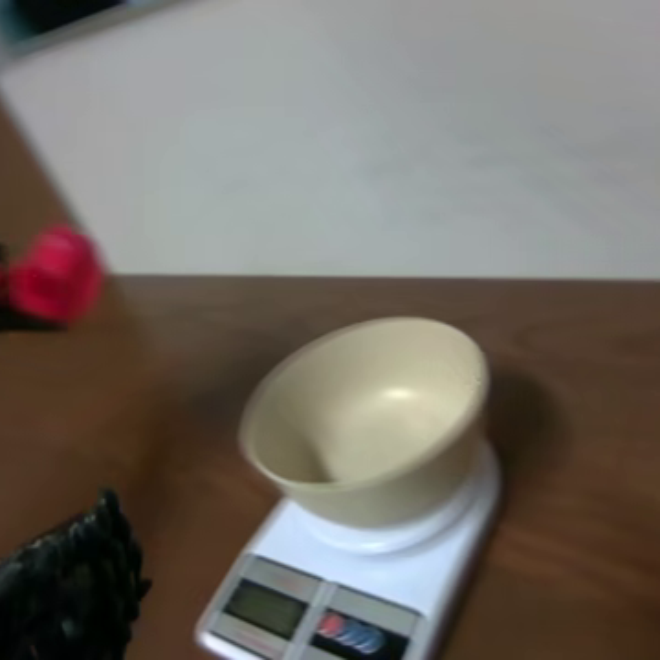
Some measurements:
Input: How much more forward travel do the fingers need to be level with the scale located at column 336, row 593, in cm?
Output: 20.0
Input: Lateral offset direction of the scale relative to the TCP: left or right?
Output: left
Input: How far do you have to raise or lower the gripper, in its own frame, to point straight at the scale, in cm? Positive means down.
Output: +23.8
